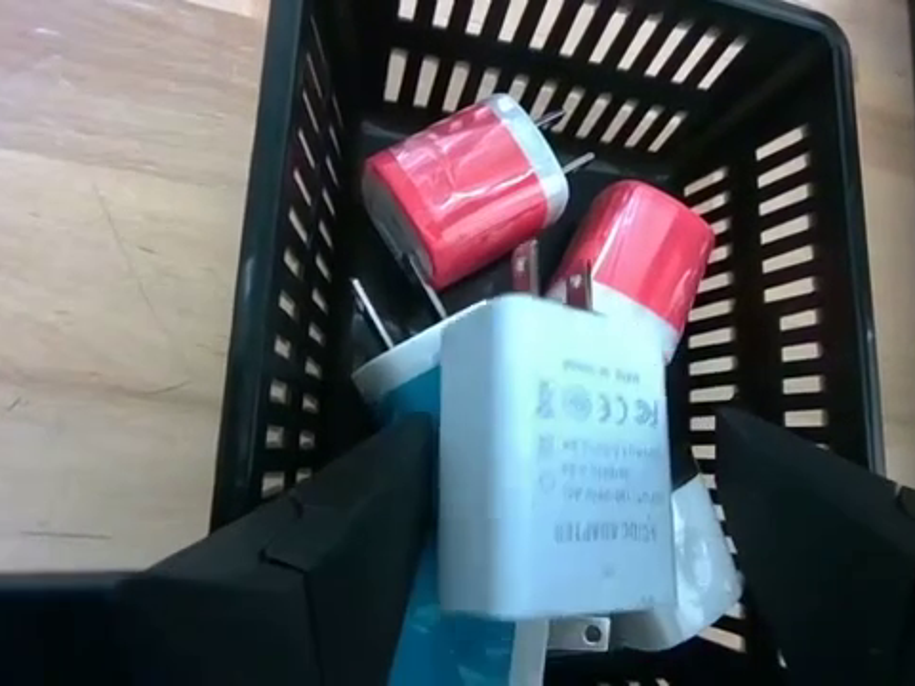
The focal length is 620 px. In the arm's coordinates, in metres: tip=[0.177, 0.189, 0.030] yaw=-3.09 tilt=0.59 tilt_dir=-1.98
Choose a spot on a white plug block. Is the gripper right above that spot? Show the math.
White plug block: at (551, 458)
Going straight down, the gripper lands at: (589, 445)
Gap right in the image ~ -0.010 m
Gap up in the image ~ -0.002 m
Image right, in the arm's axes = (cos(yaw), sin(yaw)) = (cos(-3.09), sin(-3.09)) = (-0.999, -0.052)
Image up, in the arm's axes = (-sin(yaw), cos(yaw)) = (0.052, -0.999)
Move = gap right * image right + gap up * image up = -0.010 * (-0.999, -0.052) + (-0.002) * (0.052, -0.999) = (0.010, 0.003) m
Target = tip + move = (0.177, 0.189) + (0.010, 0.003) = (0.187, 0.192) m
Distance to move = sqrt(0.010**2 + 0.003**2) = 0.010 m
Lined up (within 0.02 m)? 0.010 < 0.02, so yes
